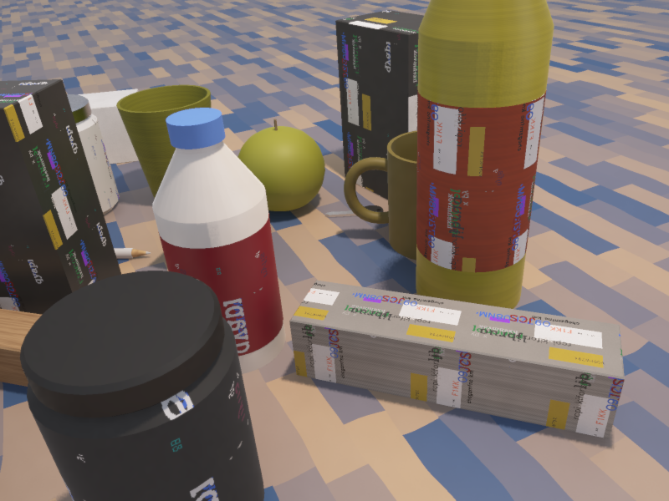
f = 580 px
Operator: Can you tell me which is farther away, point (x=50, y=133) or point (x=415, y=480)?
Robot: point (x=50, y=133)
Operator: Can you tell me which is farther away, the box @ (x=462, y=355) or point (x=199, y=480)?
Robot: the box @ (x=462, y=355)
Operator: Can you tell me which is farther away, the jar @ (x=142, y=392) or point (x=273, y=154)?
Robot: point (x=273, y=154)
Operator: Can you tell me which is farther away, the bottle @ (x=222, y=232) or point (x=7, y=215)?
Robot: point (x=7, y=215)
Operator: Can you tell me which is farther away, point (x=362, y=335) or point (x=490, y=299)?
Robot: point (x=490, y=299)
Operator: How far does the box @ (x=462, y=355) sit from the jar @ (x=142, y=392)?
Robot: 17.6 cm
